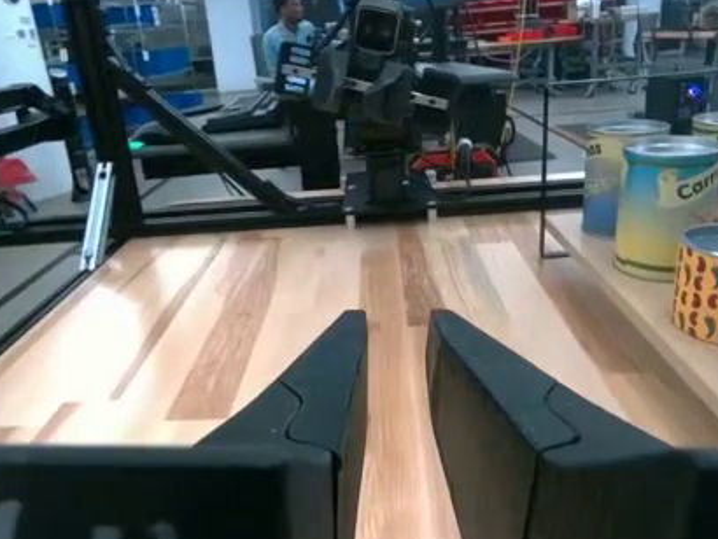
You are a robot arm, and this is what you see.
the can at pixel <671, 184> lateral position vs fingertips ... right 8.9 inches
forward distance from fingertips along the approach axis to the light wooden board at pixel <717, 368> ... 7.2 inches
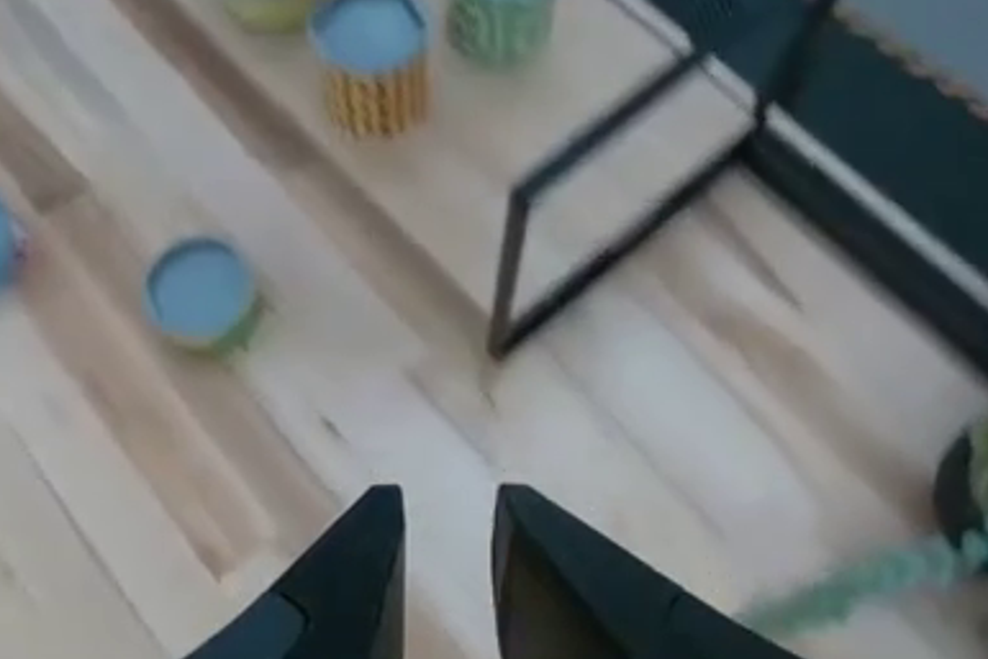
the can at pixel <370, 34> lateral position vs fingertips ... left 0.5 inches
forward distance from fingertips along the approach axis to the can at pixel <370, 34> ... 15.2 inches
